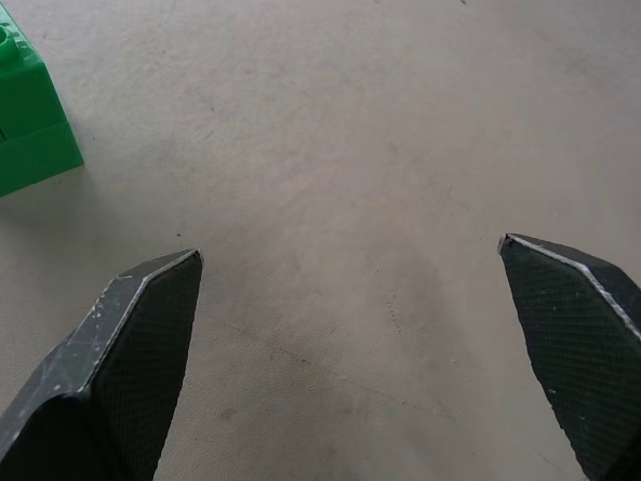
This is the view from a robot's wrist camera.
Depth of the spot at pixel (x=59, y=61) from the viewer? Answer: 6.1 inches
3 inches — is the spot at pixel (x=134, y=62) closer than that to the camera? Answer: no
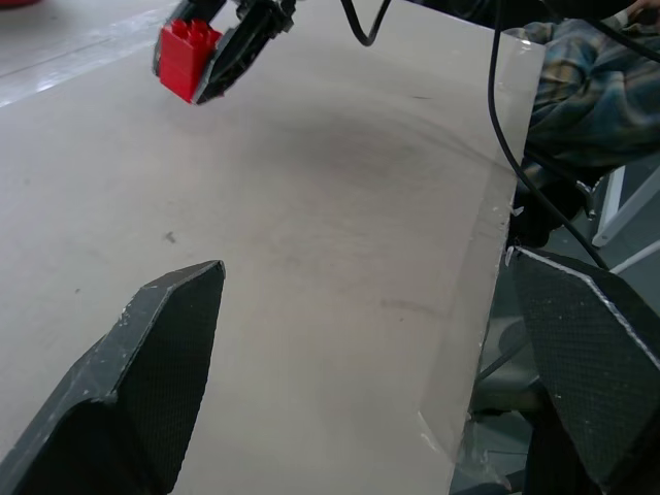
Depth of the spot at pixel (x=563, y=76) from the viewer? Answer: 29.4 inches
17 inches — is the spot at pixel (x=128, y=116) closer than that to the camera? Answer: yes
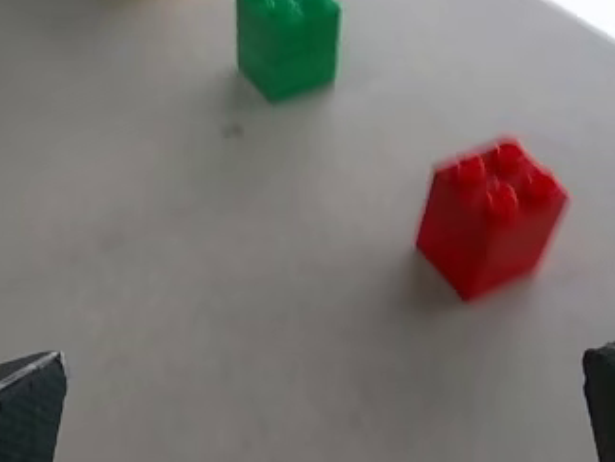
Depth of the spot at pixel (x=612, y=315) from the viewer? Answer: 9.4 inches
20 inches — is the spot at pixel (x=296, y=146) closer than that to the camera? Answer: yes
